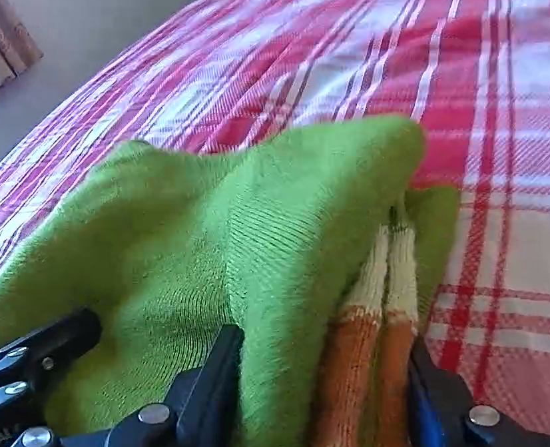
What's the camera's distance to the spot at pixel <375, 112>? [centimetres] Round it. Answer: Looks like 25 cm.
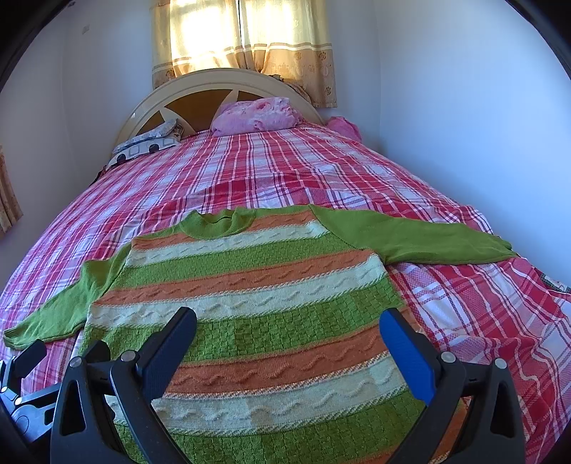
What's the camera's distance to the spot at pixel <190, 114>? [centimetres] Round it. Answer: Looks like 137 cm.
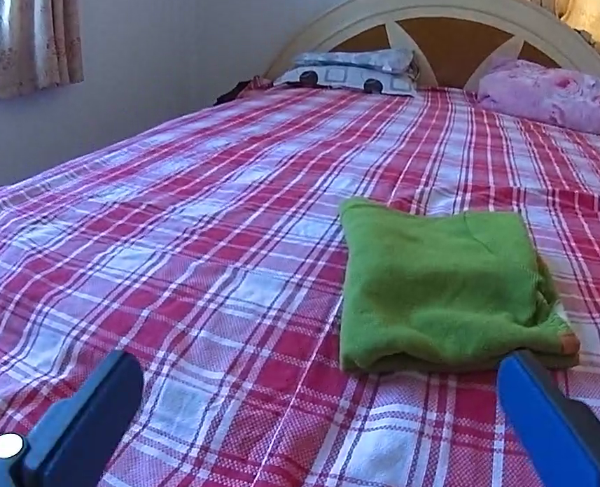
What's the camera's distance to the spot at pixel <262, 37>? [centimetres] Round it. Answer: Looks like 210 cm.
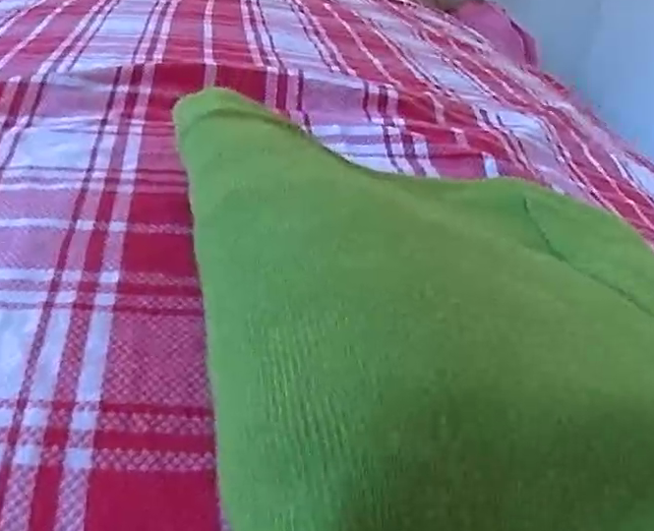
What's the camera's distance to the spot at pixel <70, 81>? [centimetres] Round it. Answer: Looks like 38 cm.
